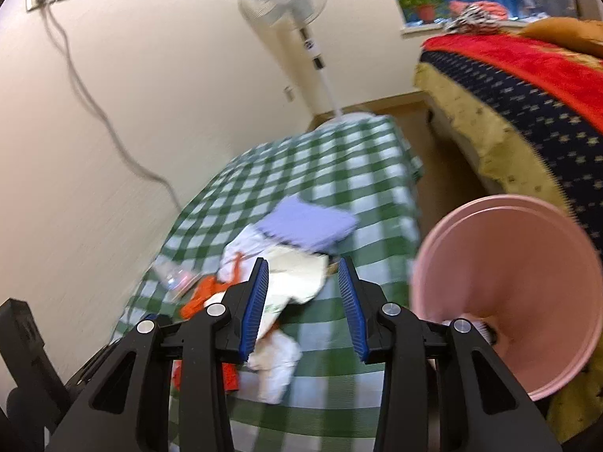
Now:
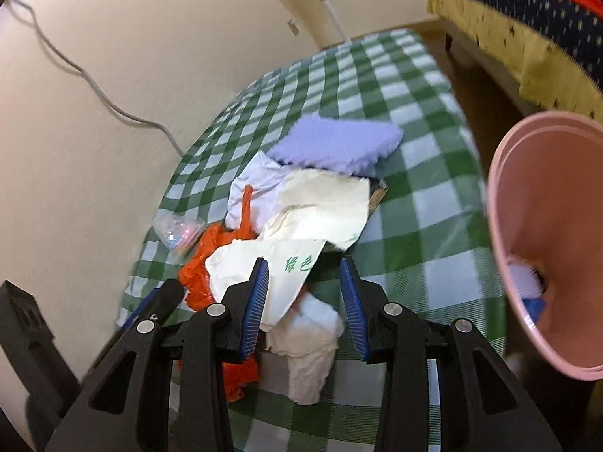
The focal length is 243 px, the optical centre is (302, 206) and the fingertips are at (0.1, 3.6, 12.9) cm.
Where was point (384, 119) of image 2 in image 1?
[346, 208]
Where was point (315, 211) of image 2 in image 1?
[287, 275]
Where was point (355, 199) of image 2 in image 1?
[316, 269]
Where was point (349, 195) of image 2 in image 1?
[311, 265]
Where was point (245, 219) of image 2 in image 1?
[235, 276]
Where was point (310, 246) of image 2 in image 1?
[280, 299]
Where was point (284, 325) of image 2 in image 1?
[257, 350]
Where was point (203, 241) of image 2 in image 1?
[201, 288]
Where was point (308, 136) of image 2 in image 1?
[287, 216]
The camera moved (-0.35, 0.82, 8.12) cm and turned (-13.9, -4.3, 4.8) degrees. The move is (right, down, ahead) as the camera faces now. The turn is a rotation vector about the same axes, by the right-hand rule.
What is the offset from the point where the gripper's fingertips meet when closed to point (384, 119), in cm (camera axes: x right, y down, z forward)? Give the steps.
Match in image 1: (346, 208)
Lens distortion: too large to triangulate
Estimated depth ≈ 23.2 cm
Right of the camera ≈ 8.6 cm
Down from the camera ≈ -9.0 cm
From the fingertips = (right, down, depth) - fingertips = (8.6, -9.0, 23.2) - (0.1, 3.6, 12.9) = (8.5, -12.6, 10.3) cm
Between the fingers? no
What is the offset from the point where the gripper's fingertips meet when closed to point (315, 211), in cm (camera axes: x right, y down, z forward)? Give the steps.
Match in image 1: (287, 275)
Lens distortion: small
Without the rotation = (287, 275) rotated by (13.9, 4.3, -4.8) degrees = (309, 214)
Disparity in x = 309 - 315 = -6 px, too small to triangulate
Estimated depth ≈ 19.3 cm
Right of the camera = (x - centre x) · depth / focal length = (315 - 302) · 19.3 / 243 = 1.0 cm
Down from the camera = (y - centre y) · depth / focal length = (211 - 206) · 19.3 / 243 = 0.4 cm
From the fingertips = (right, down, depth) - fingertips = (1.0, 0.4, 19.3) - (0.1, 3.6, 12.9) = (0.9, -3.2, 6.4) cm
Between the fingers? no
